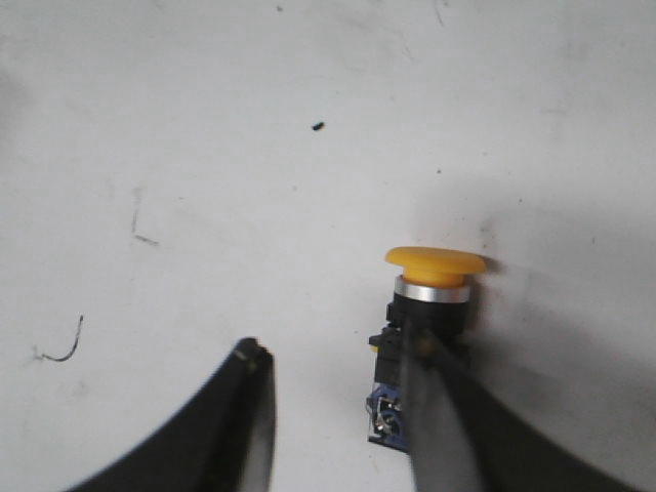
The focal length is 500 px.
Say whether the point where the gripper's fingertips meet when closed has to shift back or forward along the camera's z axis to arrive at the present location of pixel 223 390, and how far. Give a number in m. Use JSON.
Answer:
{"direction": "back", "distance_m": 0.028}

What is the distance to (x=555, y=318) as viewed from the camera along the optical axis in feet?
0.644

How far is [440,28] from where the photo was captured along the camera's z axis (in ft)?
0.700

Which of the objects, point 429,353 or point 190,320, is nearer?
point 429,353

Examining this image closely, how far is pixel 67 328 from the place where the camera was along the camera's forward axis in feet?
0.974

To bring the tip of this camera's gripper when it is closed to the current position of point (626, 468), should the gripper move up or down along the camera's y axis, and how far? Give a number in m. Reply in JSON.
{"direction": "down", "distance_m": 0.055}

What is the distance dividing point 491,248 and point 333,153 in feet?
0.267

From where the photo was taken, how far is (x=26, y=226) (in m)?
0.311

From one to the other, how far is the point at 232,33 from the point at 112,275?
14.6cm

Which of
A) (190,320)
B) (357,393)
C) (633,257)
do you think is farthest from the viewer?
(190,320)

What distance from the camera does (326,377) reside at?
231 millimetres

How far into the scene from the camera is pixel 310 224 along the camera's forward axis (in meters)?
0.236

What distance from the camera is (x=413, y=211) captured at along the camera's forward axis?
0.218 m

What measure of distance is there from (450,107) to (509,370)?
0.361ft

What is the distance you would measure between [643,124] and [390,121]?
9.5cm

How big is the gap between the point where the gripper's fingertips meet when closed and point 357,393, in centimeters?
11.7

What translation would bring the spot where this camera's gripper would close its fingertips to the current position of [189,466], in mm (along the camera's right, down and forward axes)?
(-21, -1, -49)

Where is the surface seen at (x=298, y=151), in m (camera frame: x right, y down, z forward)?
(-0.012, -0.039, 0.239)

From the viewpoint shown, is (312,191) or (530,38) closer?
(530,38)

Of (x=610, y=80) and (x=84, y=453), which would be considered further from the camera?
(x=84, y=453)

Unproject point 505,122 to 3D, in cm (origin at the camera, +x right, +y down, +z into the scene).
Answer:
(7.3, -4.5, 20.3)

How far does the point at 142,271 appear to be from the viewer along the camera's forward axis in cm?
27.5

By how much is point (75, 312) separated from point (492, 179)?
0.240 meters

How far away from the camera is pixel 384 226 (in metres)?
0.223

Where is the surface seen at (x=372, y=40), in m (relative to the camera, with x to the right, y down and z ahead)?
(0.021, -0.086, 0.225)

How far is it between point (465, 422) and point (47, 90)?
12.44 inches

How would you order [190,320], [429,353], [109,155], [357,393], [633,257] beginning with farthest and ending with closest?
[109,155], [190,320], [357,393], [633,257], [429,353]
